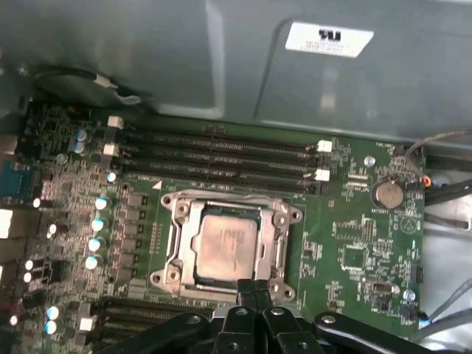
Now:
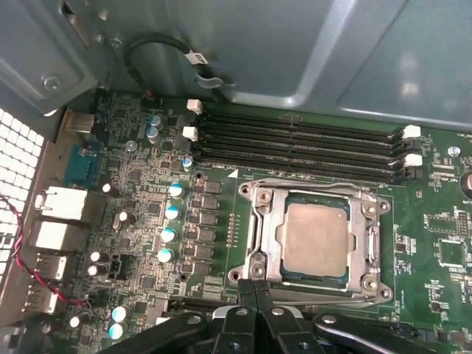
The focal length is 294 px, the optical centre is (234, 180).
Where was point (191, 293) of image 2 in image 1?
[118, 293]
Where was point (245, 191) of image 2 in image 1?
[167, 202]
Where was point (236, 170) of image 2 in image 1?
[160, 182]
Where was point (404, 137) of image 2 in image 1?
[319, 151]
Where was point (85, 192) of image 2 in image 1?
[11, 211]
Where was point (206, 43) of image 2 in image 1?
[113, 70]
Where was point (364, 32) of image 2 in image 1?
[248, 72]
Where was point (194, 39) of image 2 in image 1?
[97, 68]
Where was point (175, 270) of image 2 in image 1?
[104, 273]
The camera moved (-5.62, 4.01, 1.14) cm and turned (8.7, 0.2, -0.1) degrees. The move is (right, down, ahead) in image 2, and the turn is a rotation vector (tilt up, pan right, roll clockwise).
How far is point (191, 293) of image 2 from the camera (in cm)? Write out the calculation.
Same point in image 1: (118, 293)
Lens distortion: small
Without the rotation = (118, 293) rotated by (-8.7, -0.2, 0.1) degrees = (108, 348)
Disparity in x = 108 - 191 = -83 px
Pixels from centre = 108 - 234 = -126 px
Depth = (focal length · move right - pixels from centre · move ahead) / disparity = (294 · (-5.62) - (-126) · 1.14) / (-83) = (-1652.28 - (-143.64)) / (-83) = -1508.64 / (-83) = 18.2 cm
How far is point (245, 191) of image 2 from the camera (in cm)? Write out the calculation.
Same point in image 1: (167, 202)
Lens distortion: small
Without the rotation = (167, 202) rotated by (-8.7, -0.2, 0.1) degrees = (164, 248)
Disparity in x = 164 - 245 = -81 px
Pixels from centre = 164 - 234 = -70 px
Depth = (focal length · move right - pixels from centre · move ahead) / disparity = (294 · (-5.62) - (-70) · 1.14) / (-81) = (-1652.28 - (-79.8)) / (-81) = -1572.48 / (-81) = 19.4 cm
